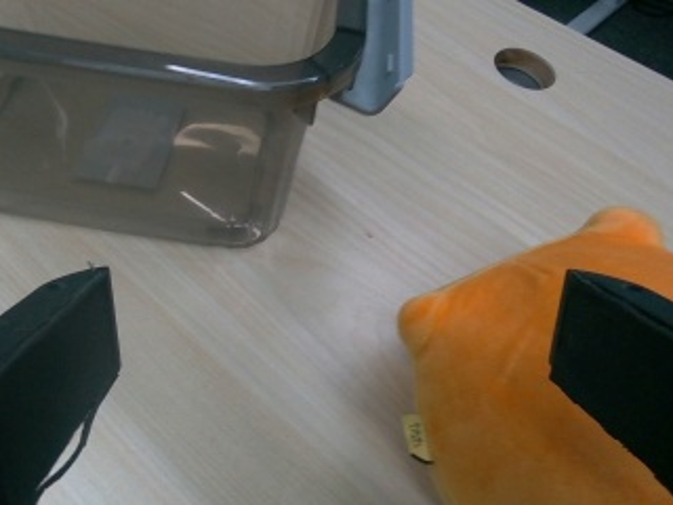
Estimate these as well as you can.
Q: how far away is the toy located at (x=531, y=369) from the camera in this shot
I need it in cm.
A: The camera is 15.2 cm from the toy located at (x=531, y=369).
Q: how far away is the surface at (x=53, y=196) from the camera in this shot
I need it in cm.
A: I'd estimate 22.2 cm.
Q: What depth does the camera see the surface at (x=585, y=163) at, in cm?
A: It's about 33.3 cm away.
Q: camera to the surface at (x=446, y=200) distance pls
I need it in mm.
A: The depth is 291 mm.
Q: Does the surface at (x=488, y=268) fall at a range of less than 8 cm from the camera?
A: No.
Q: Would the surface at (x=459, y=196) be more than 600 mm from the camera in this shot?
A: No.
